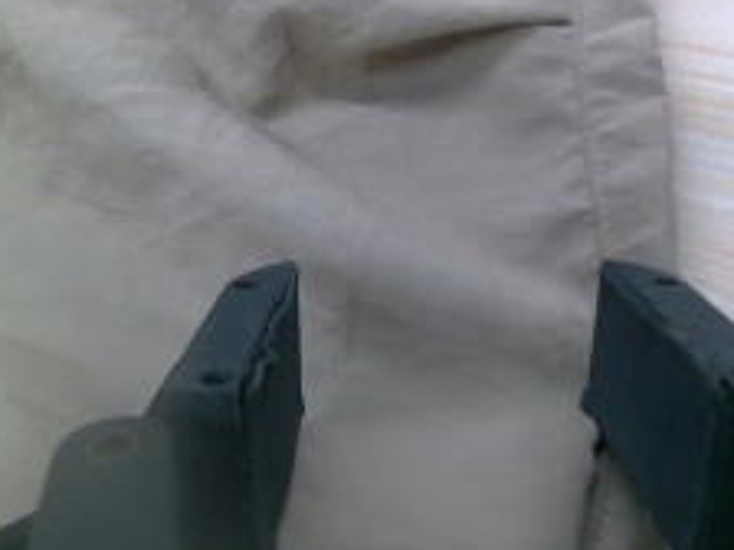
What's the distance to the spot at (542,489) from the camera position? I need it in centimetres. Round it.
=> About 9 cm.
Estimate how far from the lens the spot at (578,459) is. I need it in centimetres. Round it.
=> I'd say 9 cm.
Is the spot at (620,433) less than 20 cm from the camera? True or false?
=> true
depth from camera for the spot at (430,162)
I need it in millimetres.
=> Around 132 mm.
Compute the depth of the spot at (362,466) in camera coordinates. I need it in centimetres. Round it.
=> 10 cm.
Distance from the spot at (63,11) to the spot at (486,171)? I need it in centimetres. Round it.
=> Just about 12 cm.
